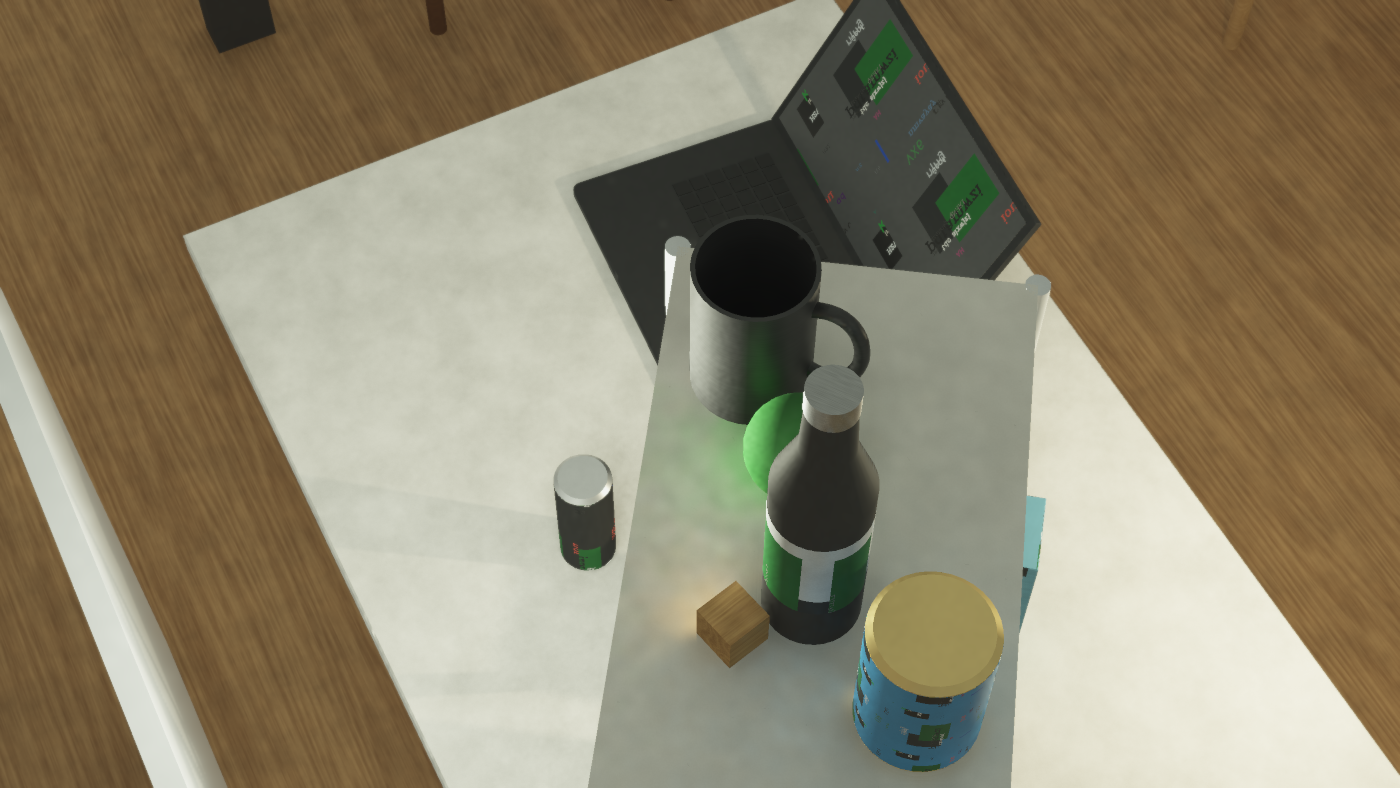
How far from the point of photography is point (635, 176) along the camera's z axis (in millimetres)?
2261

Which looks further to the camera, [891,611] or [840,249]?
[840,249]

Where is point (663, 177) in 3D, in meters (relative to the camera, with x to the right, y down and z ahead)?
(-0.038, -0.228, 2.261)

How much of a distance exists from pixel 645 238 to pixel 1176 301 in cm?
123.2

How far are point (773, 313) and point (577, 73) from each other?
83.55 inches

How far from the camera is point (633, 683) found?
4.070ft

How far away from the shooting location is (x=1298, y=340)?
10.329 ft

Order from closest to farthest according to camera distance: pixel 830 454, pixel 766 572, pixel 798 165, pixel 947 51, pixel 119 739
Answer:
pixel 830 454 → pixel 766 572 → pixel 798 165 → pixel 119 739 → pixel 947 51

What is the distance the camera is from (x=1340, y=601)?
2.92 meters

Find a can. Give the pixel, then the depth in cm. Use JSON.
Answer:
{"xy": [926, 670], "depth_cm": 112.5}

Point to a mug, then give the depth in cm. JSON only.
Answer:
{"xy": [755, 286], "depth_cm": 133.7}

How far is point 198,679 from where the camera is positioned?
2.85 metres

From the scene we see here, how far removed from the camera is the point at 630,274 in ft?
7.20

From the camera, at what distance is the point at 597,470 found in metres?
1.93

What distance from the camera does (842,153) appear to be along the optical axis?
221.4 centimetres

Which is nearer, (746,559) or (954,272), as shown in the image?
(746,559)

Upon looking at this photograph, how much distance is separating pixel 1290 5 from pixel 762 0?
0.86m

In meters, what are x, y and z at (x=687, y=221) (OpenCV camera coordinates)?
(-0.013, -0.179, 2.230)

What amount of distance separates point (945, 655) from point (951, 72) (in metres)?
2.40
